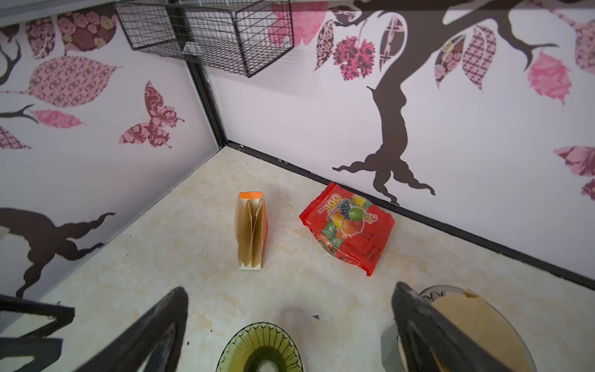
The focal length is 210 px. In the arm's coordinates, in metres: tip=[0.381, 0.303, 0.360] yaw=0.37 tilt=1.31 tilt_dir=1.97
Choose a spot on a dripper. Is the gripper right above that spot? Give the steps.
Dripper: at (260, 349)
Spot straight below the gripper: below the picture
Gap right in the picture: about -0.061 m
Gap up in the picture: about 0.028 m
Picture right, in the arm's axes = (cos(yaw), sin(yaw)) = (cos(0.37), sin(0.37)) = (0.932, 0.362)
Picture up, in the arm's axes = (-sin(yaw), cos(yaw)) = (-0.362, 0.932)
Move = gap right * picture right + gap up * picture up = -0.061 * (0.932, 0.362) + 0.028 * (-0.362, 0.932) = (-0.067, 0.004) m
Goal = tip + move = (0.381, 0.303) + (-0.067, 0.004) = (0.314, 0.307) m
Length of the move = sqrt((-0.067)^2 + 0.004^2) = 0.067 m
Lined up (within 0.02 m)? 0.067 >= 0.02, so no
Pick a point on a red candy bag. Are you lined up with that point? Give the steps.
Red candy bag: at (348, 225)
Spot straight below the gripper: below the picture
Gap right in the picture: about 0.106 m
Gap up in the picture: about 0.235 m
Picture right, in the arm's axes = (cos(yaw), sin(yaw)) = (cos(0.37), sin(0.37)) = (0.932, 0.362)
Picture up, in the arm's axes = (-sin(yaw), cos(yaw)) = (-0.362, 0.932)
Move = gap right * picture right + gap up * picture up = 0.106 * (0.932, 0.362) + 0.235 * (-0.362, 0.932) = (0.014, 0.257) m
Goal = tip + move = (0.381, 0.303) + (0.014, 0.257) = (0.395, 0.560) m
Length of the move = sqrt(0.014^2 + 0.257^2) = 0.257 m
Lined up (within 0.02 m)? 0.257 >= 0.02, so no
